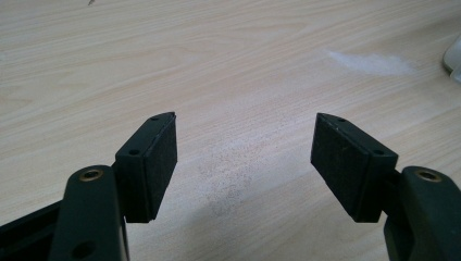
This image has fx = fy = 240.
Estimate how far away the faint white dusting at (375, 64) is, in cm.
19.1
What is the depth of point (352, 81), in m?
0.180
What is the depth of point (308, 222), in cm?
12.0
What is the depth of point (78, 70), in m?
0.196
